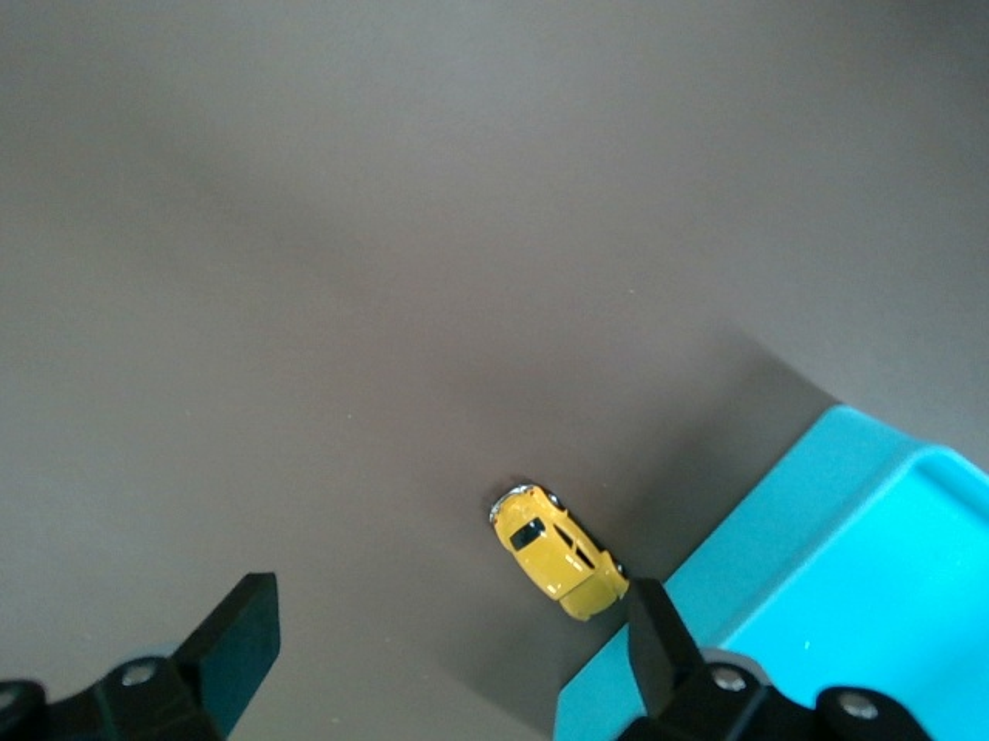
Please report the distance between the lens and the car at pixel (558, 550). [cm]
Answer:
about 38.8 centimetres
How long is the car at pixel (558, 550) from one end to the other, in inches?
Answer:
about 4.3 inches
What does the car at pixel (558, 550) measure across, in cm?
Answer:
about 4.9 centimetres
